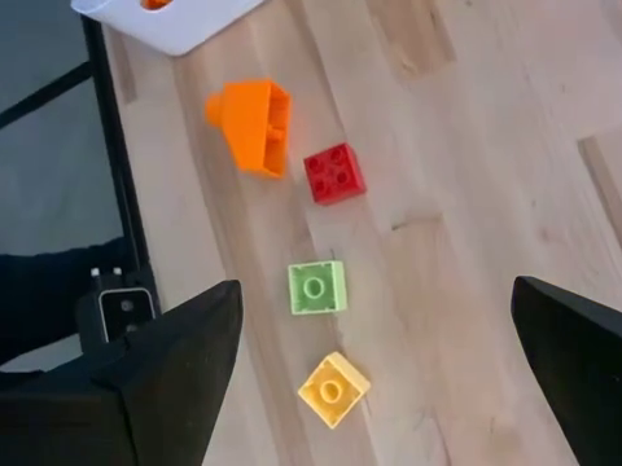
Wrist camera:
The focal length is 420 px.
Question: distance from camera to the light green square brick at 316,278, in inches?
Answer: ~10.6 inches

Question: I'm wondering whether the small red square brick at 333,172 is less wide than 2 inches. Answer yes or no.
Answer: yes

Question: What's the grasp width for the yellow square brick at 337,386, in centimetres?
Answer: ~3.5 centimetres

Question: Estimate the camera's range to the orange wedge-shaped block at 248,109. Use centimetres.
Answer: ~28.7 centimetres

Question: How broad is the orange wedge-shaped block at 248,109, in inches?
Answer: ~2.1 inches

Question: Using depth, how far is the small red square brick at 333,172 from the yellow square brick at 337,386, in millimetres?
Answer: ~135 millimetres

